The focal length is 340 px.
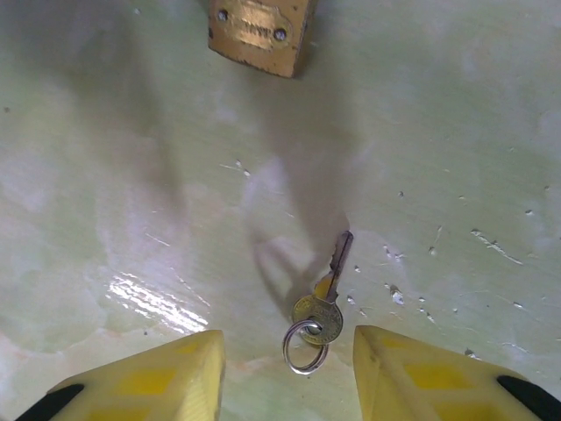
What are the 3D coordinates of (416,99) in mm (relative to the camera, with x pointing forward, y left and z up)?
(105, -41, 34)

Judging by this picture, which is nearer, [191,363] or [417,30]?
[191,363]

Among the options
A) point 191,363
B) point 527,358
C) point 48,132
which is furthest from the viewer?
point 48,132

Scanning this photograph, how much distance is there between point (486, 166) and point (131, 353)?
4.95 inches

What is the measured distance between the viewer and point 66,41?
0.12 metres

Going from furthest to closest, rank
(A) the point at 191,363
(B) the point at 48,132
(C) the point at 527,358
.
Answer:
(B) the point at 48,132, (C) the point at 527,358, (A) the point at 191,363

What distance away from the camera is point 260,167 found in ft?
0.36

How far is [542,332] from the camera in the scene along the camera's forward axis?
9.7 centimetres

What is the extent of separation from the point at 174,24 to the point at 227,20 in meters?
0.03

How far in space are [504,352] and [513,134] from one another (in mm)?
64

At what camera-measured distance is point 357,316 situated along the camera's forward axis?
4.05 inches

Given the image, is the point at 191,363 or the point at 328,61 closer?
the point at 191,363

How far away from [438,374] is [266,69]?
9.0 centimetres

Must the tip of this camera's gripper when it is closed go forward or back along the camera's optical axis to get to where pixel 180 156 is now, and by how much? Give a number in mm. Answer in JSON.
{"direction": "forward", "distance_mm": 19}

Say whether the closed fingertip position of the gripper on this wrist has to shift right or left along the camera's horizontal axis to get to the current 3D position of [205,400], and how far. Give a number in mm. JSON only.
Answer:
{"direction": "left", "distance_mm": 19}

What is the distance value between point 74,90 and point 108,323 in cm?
8.1

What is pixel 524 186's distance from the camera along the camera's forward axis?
10.0 cm

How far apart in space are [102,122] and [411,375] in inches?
4.67

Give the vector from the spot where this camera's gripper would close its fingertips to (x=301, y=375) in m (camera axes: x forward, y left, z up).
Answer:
(0.011, -0.004, -0.014)

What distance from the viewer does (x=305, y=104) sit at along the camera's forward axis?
10.8cm

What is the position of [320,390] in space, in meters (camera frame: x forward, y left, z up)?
(0.103, -0.011, -0.054)

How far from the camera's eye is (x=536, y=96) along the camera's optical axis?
0.330ft

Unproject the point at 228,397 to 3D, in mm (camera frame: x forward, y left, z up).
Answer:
(106, 17, -58)

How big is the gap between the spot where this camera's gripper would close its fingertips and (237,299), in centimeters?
2.3

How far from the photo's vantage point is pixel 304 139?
108 millimetres

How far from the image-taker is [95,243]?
11.4 cm
